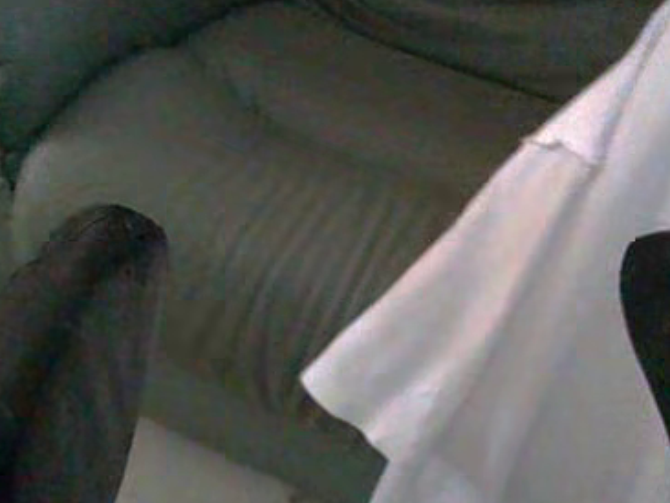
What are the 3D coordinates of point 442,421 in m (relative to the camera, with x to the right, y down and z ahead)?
(0.078, 0.124, 0.550)

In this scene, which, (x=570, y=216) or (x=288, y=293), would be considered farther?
(x=288, y=293)

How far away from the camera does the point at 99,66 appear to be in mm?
702

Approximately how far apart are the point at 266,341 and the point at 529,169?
0.863ft

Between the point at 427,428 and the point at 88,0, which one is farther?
the point at 88,0

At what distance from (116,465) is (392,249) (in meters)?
0.54

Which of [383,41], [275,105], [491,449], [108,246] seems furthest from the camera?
[383,41]

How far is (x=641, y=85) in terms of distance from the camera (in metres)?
0.42

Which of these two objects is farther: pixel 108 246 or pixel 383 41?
pixel 383 41

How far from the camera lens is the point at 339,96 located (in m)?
0.82

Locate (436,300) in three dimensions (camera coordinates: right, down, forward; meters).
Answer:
(0.072, 0.035, 0.530)

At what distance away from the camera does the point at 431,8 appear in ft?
3.04

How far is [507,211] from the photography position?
1.615 feet

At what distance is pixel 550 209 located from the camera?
46.9cm

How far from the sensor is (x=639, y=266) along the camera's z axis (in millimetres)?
99

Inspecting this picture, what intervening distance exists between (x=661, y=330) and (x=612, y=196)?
14.94 inches

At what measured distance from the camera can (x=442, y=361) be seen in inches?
21.10

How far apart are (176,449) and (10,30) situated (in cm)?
53.7

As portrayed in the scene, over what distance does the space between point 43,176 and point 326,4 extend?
0.47 metres

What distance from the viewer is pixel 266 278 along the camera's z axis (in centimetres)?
60.5

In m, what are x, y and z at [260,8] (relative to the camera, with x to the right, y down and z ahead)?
(-0.093, -0.307, 0.927)

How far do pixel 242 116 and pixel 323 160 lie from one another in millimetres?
98

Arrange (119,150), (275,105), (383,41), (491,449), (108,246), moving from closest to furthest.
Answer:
(108,246)
(491,449)
(119,150)
(275,105)
(383,41)
